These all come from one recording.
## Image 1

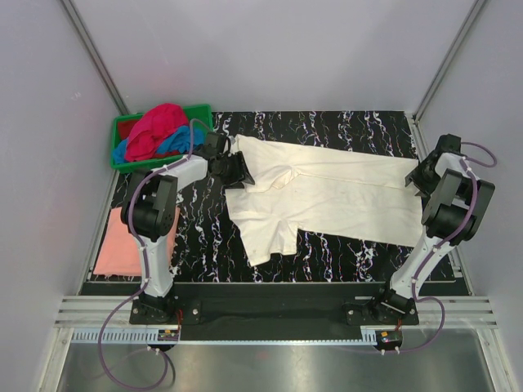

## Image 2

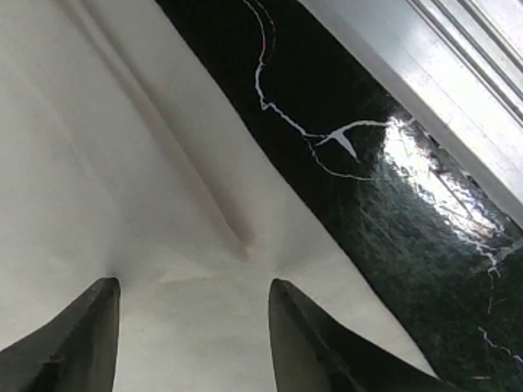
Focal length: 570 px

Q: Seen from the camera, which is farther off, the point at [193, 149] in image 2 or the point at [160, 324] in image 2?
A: point at [160, 324] in image 2
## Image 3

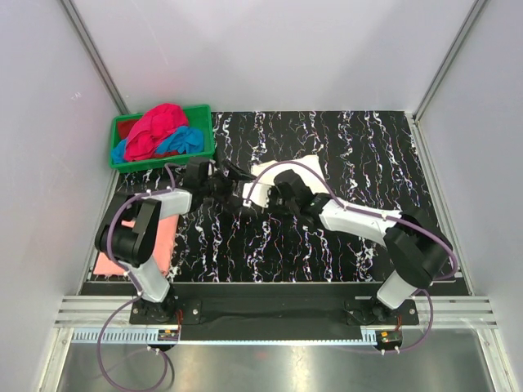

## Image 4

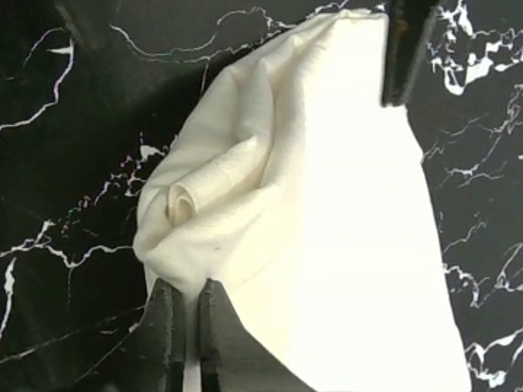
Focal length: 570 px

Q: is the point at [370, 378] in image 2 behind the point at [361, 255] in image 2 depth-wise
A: no
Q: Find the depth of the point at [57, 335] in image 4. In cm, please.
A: 21.7
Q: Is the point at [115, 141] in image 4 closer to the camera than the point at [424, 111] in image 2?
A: no
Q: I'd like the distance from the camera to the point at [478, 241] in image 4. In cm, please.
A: 39.5
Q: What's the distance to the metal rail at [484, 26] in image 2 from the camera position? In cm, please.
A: 15.3
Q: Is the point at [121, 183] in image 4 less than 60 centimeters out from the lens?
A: yes
